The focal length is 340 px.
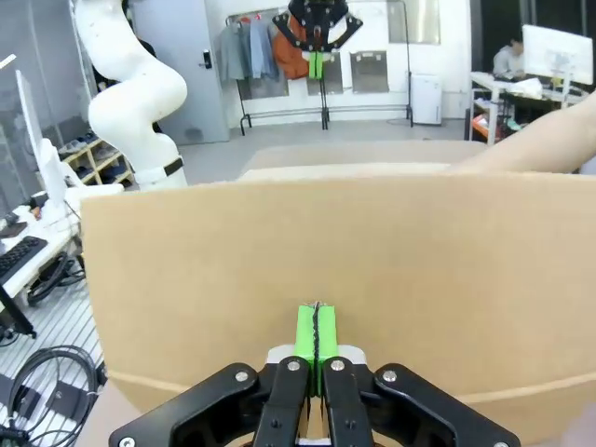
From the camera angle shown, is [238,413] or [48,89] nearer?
[238,413]

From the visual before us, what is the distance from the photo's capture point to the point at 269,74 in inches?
144.23

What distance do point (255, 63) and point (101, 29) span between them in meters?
3.386

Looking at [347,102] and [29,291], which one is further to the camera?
[347,102]

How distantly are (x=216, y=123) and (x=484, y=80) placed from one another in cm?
296.5

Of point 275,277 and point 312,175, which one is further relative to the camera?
point 312,175

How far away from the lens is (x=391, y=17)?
330.9cm

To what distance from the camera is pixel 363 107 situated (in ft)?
12.976

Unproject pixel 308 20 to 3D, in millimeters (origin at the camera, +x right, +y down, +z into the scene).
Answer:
(13, -284, 395)

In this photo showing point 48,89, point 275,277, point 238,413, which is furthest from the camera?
point 48,89

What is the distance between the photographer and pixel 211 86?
351.0 cm

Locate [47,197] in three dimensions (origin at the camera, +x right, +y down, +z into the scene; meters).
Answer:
(-0.946, -0.125, 1.013)

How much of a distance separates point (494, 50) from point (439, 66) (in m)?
0.751

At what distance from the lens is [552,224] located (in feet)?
0.412

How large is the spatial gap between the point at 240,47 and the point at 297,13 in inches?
143.39

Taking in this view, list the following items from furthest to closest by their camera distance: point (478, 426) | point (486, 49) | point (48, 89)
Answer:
point (486, 49), point (48, 89), point (478, 426)

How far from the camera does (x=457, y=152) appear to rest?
70.7cm

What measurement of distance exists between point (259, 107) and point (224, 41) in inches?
39.72

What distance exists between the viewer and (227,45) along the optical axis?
338.4 cm

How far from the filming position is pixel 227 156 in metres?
3.449

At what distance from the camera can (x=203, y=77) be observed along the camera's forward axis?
3.455 meters

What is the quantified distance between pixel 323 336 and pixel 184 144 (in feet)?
13.979

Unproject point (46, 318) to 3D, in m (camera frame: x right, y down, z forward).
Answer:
(-0.578, 0.200, 0.598)
